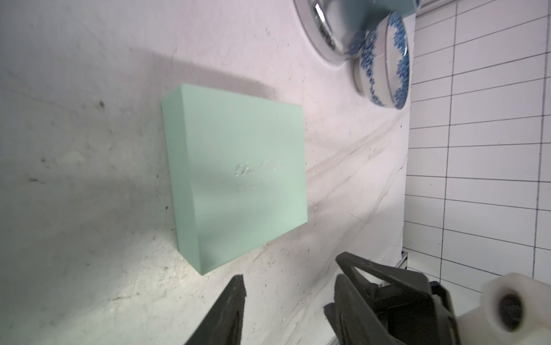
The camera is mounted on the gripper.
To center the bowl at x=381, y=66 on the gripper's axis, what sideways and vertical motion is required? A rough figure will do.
The in-plane displacement from the gripper axis to the bowl at x=381, y=66 amounts to 13 centimetres right and 9 centimetres up.

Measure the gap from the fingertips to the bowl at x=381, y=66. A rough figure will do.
From the fingertips, the distance to the bowl comes to 26 centimetres.

